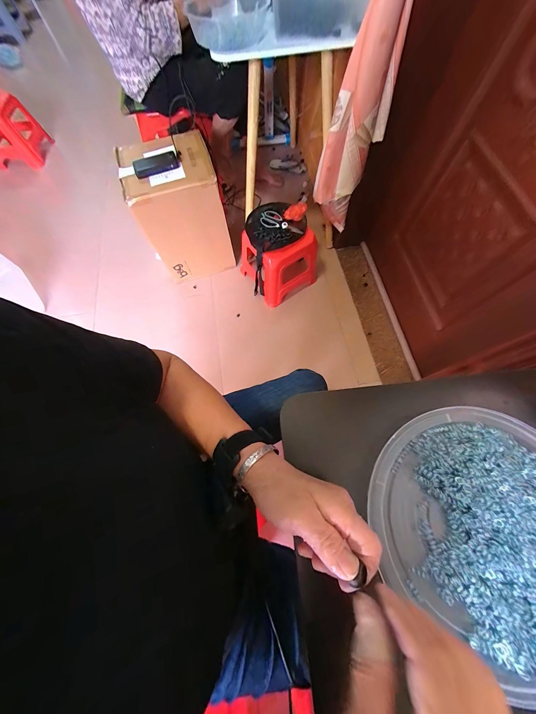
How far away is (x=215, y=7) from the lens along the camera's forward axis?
0.699 m

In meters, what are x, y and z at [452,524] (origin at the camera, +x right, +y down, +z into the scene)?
(0.190, 0.173, 0.245)

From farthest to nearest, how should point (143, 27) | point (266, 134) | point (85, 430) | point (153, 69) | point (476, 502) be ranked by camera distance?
point (266, 134) → point (153, 69) → point (143, 27) → point (85, 430) → point (476, 502)

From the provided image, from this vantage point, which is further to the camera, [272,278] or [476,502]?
[272,278]

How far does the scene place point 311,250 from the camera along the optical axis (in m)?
1.066

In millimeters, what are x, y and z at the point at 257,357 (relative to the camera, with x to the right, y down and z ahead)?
(-55, 1, 1218)

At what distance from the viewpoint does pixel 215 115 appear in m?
1.007

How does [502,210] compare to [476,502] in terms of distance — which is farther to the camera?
[502,210]

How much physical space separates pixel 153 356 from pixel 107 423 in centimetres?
10.5

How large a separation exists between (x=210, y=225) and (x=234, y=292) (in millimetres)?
327

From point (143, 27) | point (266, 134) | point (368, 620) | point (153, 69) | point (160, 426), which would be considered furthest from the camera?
point (266, 134)

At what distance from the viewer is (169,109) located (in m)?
1.000

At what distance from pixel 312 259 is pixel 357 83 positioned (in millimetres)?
548

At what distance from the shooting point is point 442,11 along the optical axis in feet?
1.835

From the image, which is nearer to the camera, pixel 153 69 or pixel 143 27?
pixel 143 27

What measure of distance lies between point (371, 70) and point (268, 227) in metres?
0.516

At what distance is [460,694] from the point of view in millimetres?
122

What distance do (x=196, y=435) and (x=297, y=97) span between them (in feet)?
6.699

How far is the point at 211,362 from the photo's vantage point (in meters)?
1.199

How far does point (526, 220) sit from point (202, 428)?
2.809ft

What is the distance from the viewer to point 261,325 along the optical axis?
1.233 meters

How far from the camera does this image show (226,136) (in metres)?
1.154

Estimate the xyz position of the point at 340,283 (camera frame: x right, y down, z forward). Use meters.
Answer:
(0.364, -0.369, 1.185)
